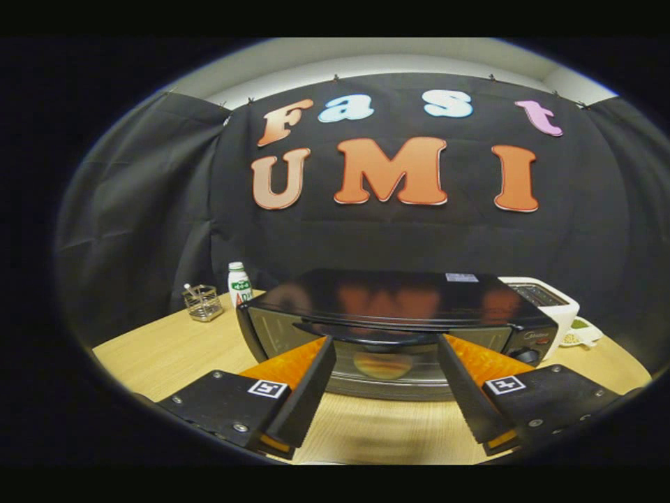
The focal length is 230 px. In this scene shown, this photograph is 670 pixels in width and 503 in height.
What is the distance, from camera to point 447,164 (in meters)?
0.63

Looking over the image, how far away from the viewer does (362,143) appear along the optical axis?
73.3cm

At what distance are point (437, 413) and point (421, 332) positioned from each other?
6.45 inches

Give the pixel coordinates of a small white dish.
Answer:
(581,334)

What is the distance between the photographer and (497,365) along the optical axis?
0.08 meters

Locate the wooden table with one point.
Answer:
(162, 356)

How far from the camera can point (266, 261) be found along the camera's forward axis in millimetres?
991

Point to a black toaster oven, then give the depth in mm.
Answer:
(393, 297), 277 mm

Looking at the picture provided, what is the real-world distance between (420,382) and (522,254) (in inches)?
25.36

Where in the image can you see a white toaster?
(550,297)

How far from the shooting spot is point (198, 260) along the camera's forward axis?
109.0 cm

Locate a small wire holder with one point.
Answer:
(202, 302)

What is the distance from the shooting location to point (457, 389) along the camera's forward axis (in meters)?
0.08

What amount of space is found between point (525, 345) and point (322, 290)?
10.66 inches

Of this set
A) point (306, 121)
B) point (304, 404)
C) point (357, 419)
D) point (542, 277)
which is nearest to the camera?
point (304, 404)

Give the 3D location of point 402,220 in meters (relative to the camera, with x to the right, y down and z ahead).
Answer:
(0.217, -0.119, 0.719)

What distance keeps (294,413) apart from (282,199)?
3.001 feet

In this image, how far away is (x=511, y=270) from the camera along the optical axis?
0.59 m

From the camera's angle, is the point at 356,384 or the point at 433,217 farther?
the point at 433,217

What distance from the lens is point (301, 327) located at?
225 millimetres

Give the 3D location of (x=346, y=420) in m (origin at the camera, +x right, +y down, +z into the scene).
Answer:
(-0.002, 0.258, 0.225)

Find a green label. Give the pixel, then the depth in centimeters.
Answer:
(238,284), 56.7 centimeters
